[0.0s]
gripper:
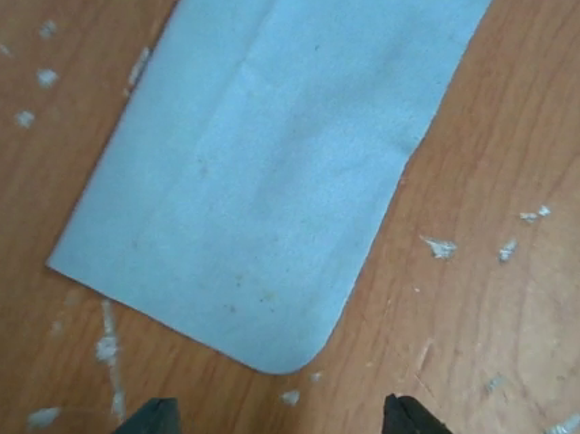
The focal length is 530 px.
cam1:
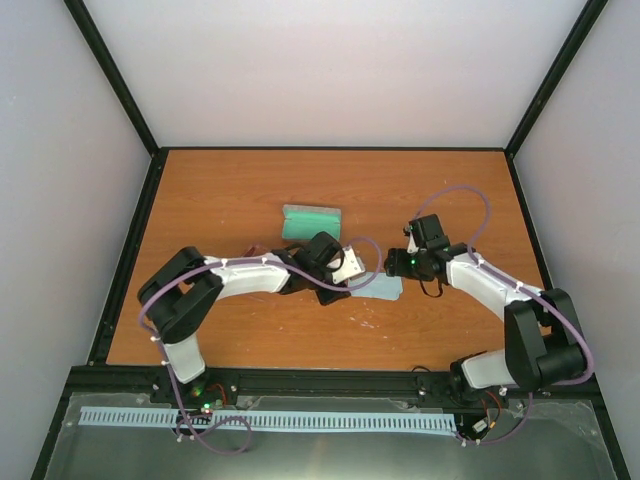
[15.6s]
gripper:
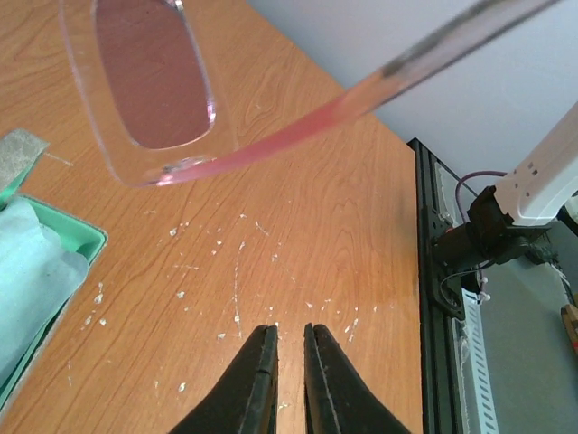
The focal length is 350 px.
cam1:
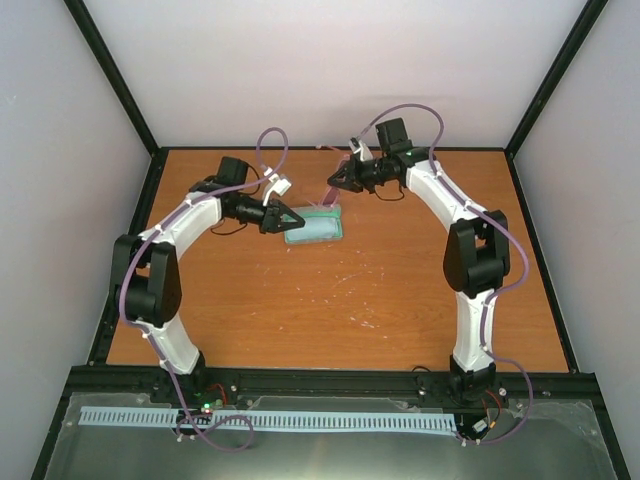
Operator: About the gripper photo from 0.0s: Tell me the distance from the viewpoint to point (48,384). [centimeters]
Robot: 12.2
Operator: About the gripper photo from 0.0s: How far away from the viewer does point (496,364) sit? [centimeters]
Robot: 13.0
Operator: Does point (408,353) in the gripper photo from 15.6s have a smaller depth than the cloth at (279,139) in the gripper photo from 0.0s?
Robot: No
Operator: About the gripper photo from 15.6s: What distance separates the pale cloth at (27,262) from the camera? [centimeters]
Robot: 22.2
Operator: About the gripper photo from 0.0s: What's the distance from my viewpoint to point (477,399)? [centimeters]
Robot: 12.8
